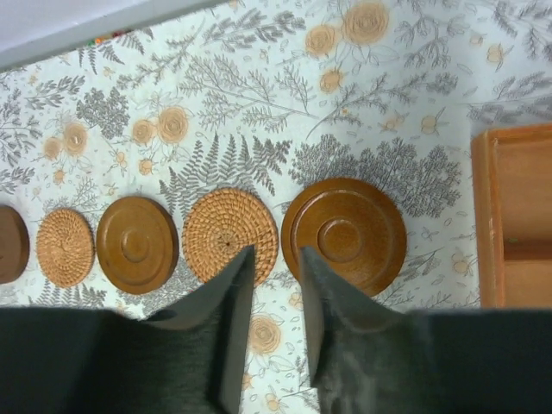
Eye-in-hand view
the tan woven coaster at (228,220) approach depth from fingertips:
127 millimetres
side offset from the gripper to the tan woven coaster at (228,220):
50 millimetres left
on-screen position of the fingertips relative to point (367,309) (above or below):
above
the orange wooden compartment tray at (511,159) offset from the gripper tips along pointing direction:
111 millimetres
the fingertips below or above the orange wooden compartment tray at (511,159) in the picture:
below
